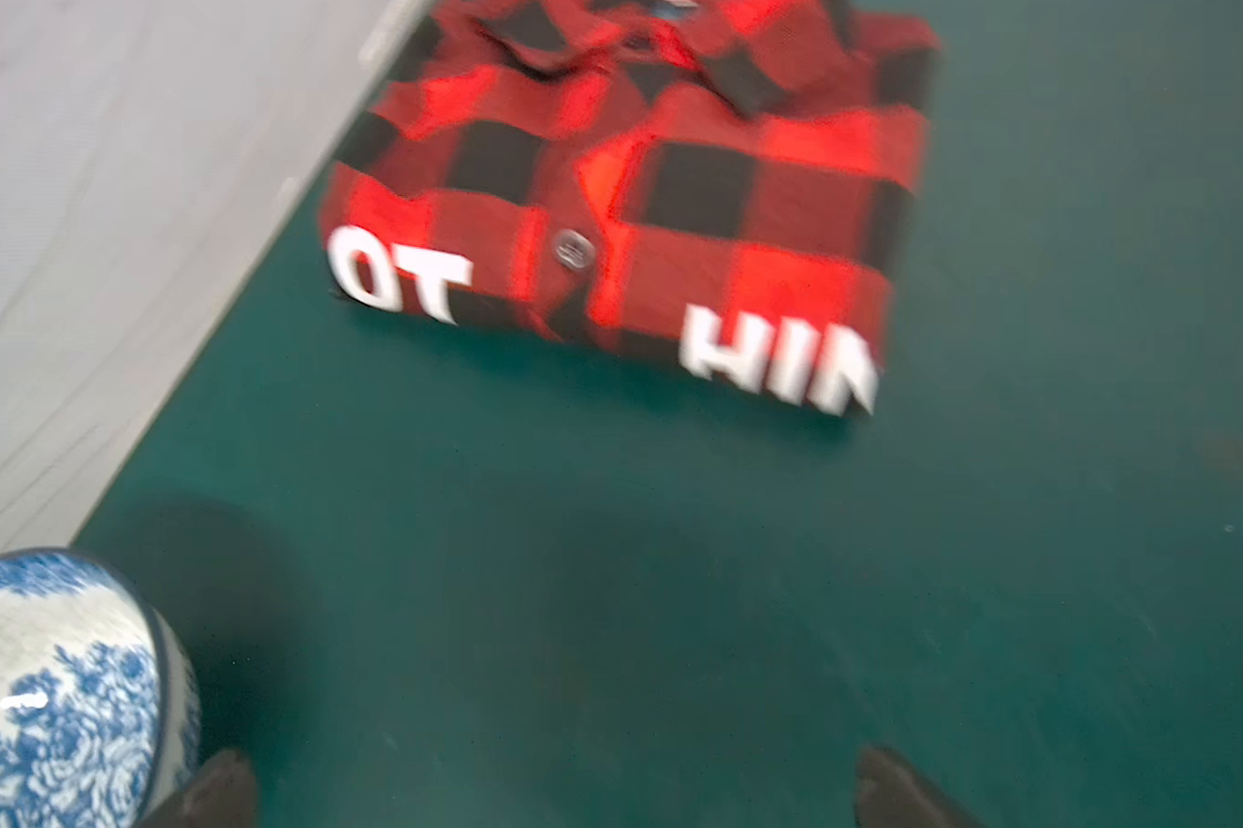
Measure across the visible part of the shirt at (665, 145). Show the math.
Actual span ≈ 22.9 cm
Opposite edges: (388, 81), (910, 202)
Span in the image = √((910 - 388)² + (202 - 81)²) = 536 px
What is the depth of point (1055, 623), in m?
0.188
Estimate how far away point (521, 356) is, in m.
0.263
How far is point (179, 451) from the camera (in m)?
0.268
